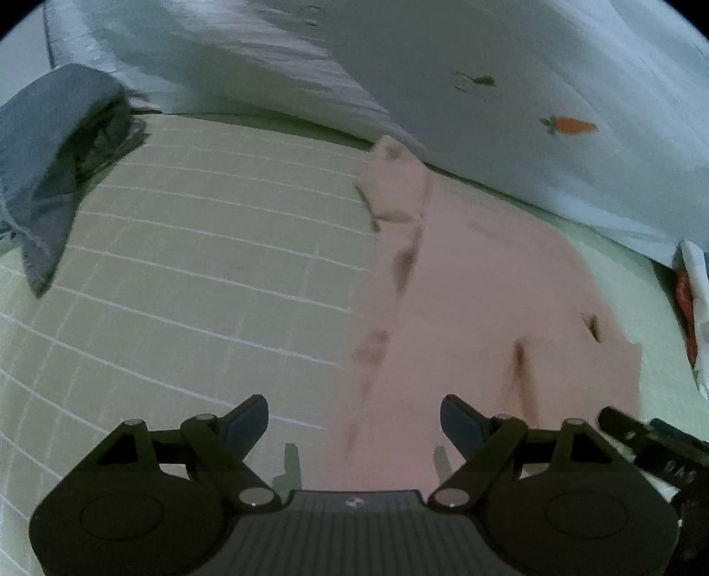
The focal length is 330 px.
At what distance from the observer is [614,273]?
0.414 meters

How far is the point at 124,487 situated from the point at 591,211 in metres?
0.610

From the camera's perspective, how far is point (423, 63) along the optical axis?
0.282 meters

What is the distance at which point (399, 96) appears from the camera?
32.7 centimetres

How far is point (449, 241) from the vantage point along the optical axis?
1.029ft

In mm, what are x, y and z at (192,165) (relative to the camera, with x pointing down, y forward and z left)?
(-175, 315, 183)

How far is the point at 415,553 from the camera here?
0.044 m

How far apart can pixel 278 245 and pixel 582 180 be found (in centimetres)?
43.1

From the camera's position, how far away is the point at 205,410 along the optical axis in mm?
191

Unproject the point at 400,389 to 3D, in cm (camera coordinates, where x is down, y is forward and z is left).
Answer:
(4.8, 22.3, -3.2)

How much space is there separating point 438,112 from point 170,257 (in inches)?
13.21

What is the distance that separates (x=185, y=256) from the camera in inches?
9.80

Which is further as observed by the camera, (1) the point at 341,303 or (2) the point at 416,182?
(2) the point at 416,182

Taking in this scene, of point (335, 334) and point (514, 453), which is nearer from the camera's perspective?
point (514, 453)

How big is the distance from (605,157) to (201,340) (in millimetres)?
515

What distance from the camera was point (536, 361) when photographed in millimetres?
265

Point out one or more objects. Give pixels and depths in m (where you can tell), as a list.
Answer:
- pink garment [479, 293]: 0.290 m
- pale green checked sheet [200, 275]: 0.243 m
- grey-blue garment [53, 155]

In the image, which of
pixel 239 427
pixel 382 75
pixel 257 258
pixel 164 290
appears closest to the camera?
pixel 239 427
